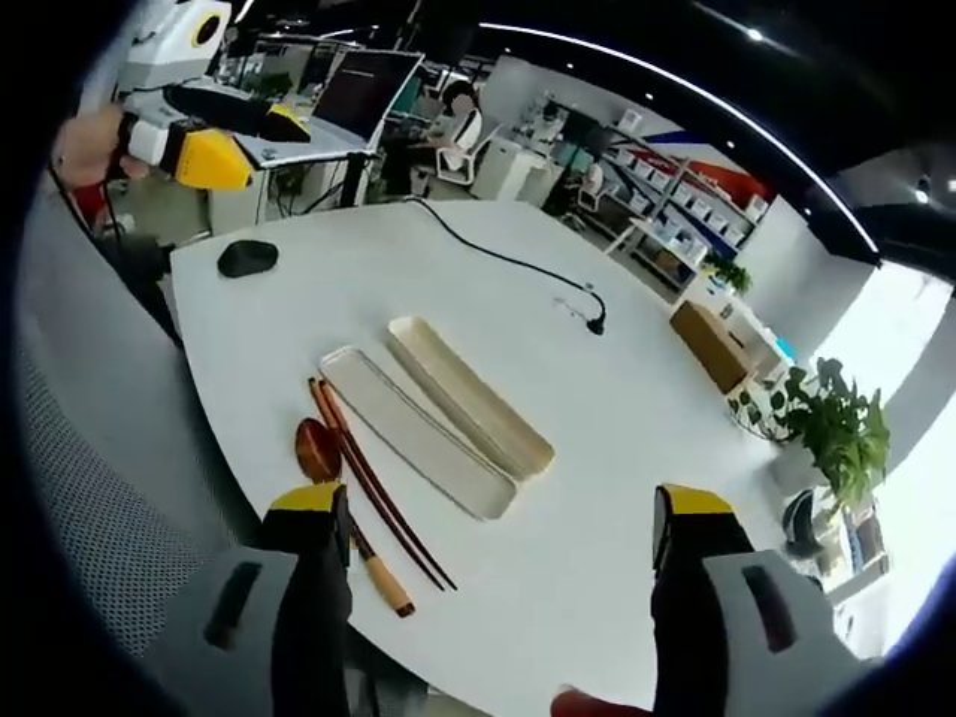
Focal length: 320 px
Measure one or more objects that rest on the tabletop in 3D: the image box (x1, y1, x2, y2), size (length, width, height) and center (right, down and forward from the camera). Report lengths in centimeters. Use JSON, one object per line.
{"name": "white rectangular tray", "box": [388, 317, 554, 481], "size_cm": [24.6, 6.0, 1.8], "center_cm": [-2.1, 4.0, 35.2]}

